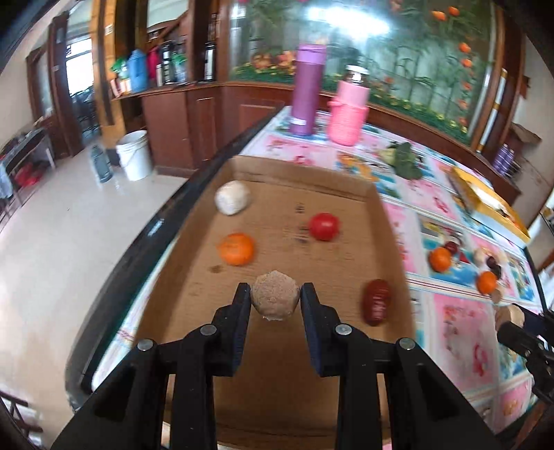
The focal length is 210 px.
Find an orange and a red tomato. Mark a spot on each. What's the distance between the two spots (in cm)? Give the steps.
Orange: pixel (235, 249), depth: about 19.0 cm
Red tomato: pixel (324, 224), depth: about 22.1 cm
Offset in the image plane: about 9.1 cm
Depth offset = 22.1 - 19.0 = 3.1 cm
Straight-line distance = sqrt(offset in the image plane^2 + depth offset^2) = sqrt(9.1^2 + 3.1^2) = 9.6 cm
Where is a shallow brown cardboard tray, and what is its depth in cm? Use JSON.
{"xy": [276, 403], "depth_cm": 12.4}
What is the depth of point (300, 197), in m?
0.286
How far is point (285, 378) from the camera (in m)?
0.138
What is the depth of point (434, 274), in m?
0.220
